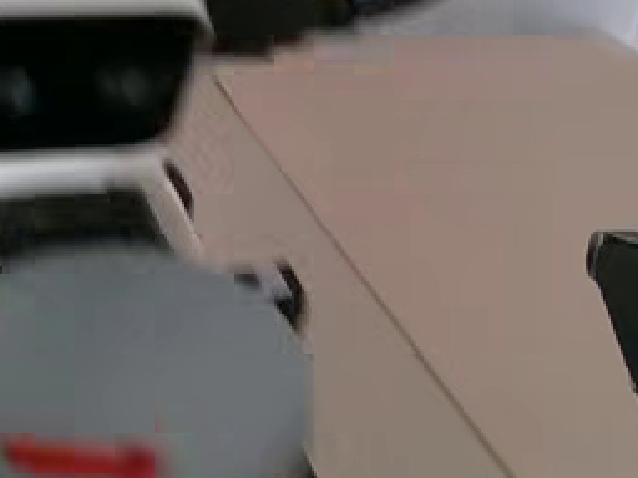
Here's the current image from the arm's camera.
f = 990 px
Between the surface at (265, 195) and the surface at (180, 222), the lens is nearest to the surface at (180, 222).
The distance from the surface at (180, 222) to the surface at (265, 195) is 0.402 m.
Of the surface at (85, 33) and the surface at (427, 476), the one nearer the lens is the surface at (85, 33).
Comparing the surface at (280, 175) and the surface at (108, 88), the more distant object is the surface at (280, 175).
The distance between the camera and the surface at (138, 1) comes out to 0.142 m.
